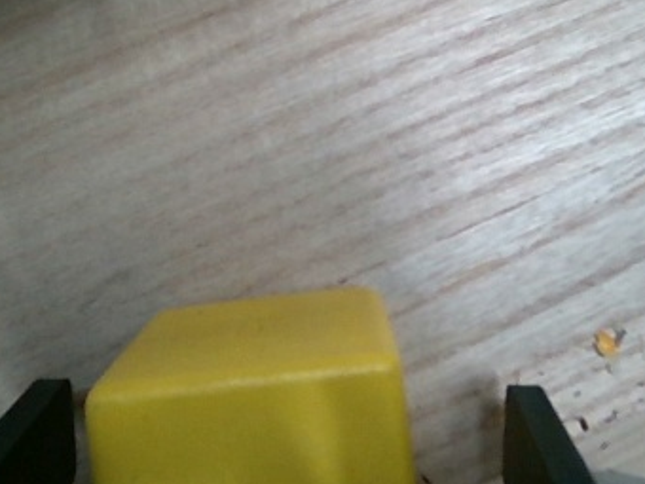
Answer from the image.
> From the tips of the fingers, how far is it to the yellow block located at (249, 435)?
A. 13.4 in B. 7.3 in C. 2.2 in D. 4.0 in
C. 2.2 in
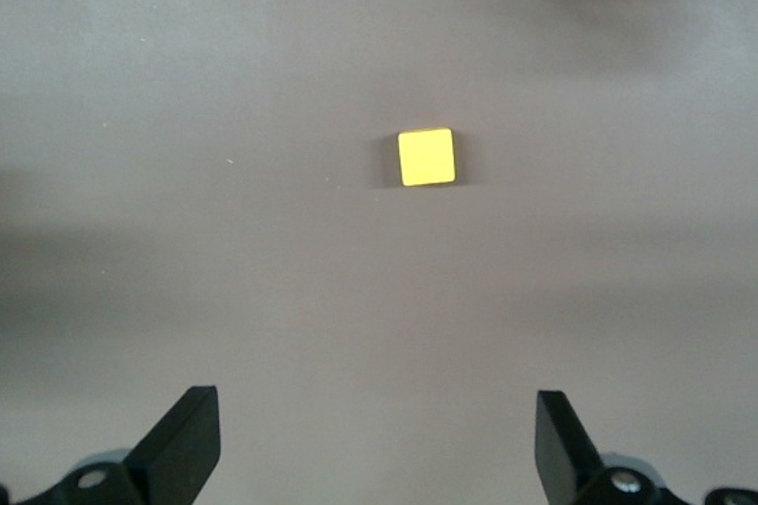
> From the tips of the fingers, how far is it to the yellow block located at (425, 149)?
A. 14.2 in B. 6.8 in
A. 14.2 in
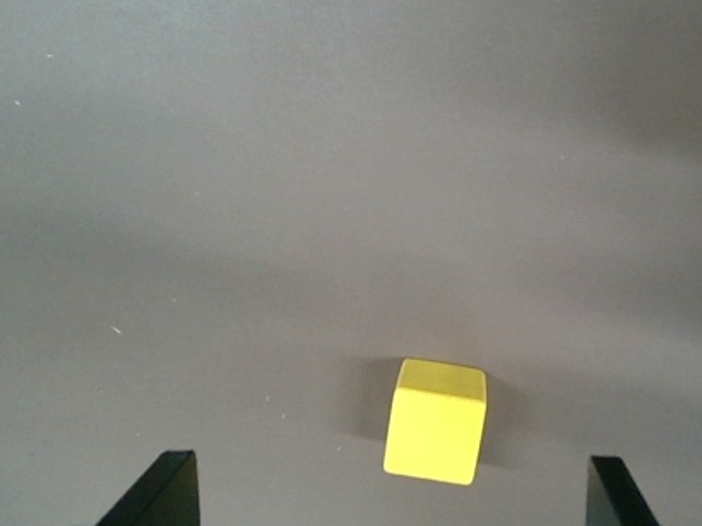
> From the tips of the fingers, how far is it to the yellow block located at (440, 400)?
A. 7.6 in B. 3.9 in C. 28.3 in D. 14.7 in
A. 7.6 in
